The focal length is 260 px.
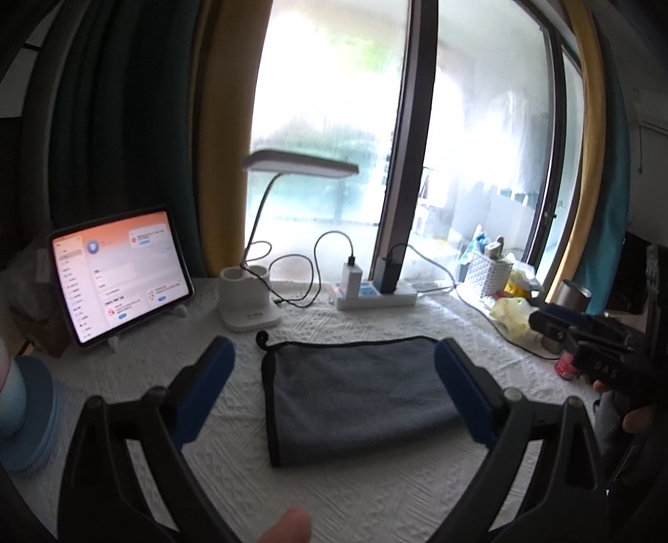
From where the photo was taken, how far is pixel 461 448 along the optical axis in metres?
0.22

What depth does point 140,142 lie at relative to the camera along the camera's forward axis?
0.32m

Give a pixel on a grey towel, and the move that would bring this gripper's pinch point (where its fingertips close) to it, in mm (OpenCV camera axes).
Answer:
(355, 392), offset (30, 120, 168)

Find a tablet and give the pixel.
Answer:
(121,271)

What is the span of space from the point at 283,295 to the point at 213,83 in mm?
428

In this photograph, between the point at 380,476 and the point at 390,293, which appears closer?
the point at 380,476

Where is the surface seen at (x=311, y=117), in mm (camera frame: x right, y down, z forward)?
(-50, -369, 539)

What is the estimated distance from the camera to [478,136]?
650 mm

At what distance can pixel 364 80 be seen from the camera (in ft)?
1.71

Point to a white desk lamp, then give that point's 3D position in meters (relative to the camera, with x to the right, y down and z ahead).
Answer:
[251, 300], at (-0.139, 0.052, 0.424)

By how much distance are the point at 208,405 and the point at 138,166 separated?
47.4 centimetres

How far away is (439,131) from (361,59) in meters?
0.30

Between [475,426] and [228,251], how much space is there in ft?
1.64

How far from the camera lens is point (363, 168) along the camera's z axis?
630 mm

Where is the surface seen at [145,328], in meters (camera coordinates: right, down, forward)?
(-0.307, 0.094, 0.330)

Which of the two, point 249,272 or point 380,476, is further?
point 249,272

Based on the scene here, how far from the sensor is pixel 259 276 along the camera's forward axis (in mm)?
419

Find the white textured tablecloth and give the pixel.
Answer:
(334, 493)

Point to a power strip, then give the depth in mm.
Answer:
[376,292], 526 mm

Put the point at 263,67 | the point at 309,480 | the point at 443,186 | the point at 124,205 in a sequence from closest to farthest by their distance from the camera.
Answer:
the point at 309,480 < the point at 124,205 < the point at 263,67 < the point at 443,186

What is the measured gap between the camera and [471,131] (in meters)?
0.64

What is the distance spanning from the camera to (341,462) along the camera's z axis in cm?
20.9
